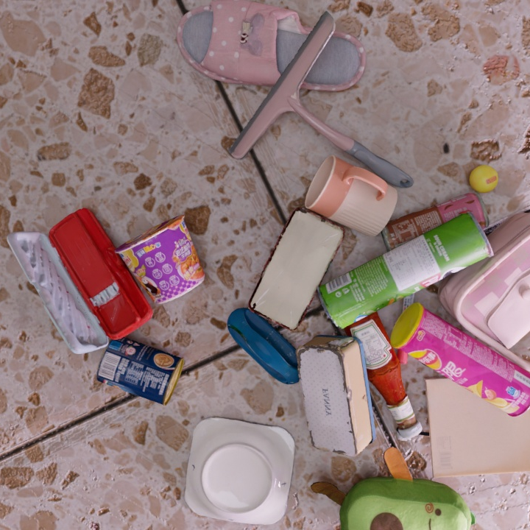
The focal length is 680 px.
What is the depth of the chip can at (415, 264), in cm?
92.8
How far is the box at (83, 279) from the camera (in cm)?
96.0
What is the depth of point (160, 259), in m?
0.926
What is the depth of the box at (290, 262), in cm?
98.0
